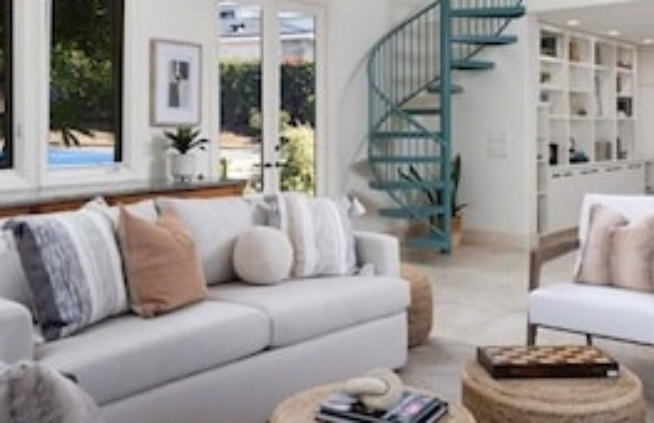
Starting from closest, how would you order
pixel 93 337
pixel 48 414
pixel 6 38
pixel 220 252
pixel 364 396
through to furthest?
1. pixel 48 414
2. pixel 364 396
3. pixel 93 337
4. pixel 220 252
5. pixel 6 38

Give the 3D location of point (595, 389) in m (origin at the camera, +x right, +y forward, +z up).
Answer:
(0.89, 2.65, -0.58)

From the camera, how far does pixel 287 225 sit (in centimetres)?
387

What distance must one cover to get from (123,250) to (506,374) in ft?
5.10

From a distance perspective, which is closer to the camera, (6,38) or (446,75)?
(6,38)

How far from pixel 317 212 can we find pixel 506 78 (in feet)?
15.6

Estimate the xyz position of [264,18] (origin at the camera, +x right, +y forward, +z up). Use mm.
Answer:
(-557, 6759, 1718)

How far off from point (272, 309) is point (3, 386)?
205 centimetres

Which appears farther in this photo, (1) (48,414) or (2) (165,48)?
(2) (165,48)

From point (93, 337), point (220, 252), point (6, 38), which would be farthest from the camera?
point (6, 38)

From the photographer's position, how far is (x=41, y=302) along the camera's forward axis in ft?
9.13

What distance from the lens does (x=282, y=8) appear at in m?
6.95

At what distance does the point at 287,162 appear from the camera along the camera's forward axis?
7.06 m

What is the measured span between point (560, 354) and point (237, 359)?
47.8 inches

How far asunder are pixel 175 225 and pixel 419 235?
17.2ft

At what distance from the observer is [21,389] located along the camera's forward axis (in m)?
1.24

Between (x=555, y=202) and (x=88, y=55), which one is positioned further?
(x=555, y=202)

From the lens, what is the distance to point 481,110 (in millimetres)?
8292

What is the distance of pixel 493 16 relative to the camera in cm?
758

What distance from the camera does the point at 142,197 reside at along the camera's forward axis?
5047 millimetres

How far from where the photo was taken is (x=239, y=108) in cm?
658

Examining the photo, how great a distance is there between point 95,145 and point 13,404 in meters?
4.39

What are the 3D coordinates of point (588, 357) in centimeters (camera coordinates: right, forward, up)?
(93, 284, -51)
